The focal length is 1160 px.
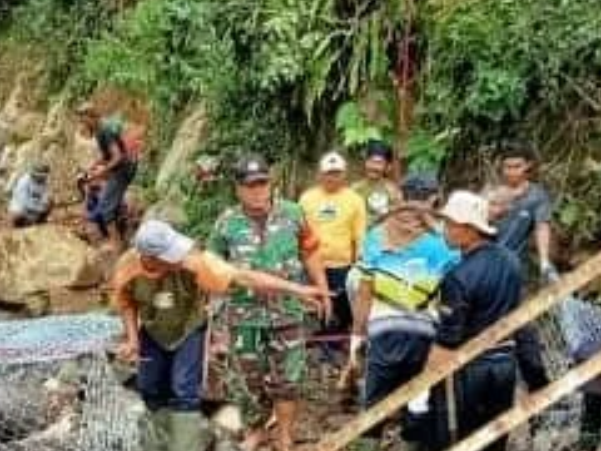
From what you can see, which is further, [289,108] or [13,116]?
[13,116]

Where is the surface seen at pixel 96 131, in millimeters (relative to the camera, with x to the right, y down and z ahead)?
(-1940, -902, 11011)

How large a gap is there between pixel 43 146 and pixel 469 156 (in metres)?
7.67

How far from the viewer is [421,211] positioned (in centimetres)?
535

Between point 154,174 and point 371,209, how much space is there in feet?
14.9

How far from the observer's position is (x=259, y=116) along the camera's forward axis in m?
9.52

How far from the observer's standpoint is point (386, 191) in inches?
289

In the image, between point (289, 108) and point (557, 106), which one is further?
point (289, 108)

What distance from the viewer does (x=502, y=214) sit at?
6.57m

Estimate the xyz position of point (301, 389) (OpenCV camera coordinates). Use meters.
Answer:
(0.01, 0.91, 6.45)

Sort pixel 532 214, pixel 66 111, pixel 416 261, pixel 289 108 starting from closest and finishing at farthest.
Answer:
pixel 416 261 < pixel 532 214 < pixel 289 108 < pixel 66 111

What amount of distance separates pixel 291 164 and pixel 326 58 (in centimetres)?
96

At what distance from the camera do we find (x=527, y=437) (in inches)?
236

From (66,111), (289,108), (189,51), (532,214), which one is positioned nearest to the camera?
(532,214)

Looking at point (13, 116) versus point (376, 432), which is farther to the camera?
point (13, 116)

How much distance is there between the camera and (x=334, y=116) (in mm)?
8889

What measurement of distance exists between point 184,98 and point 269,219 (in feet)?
20.0

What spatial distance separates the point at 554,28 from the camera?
7.44m

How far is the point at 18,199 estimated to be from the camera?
11.2 metres

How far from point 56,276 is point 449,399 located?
216 inches

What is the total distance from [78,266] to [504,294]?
568 centimetres

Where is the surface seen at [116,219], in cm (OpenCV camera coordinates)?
(-168, -6, 1054)

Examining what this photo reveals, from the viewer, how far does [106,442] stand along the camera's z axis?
18.5 feet
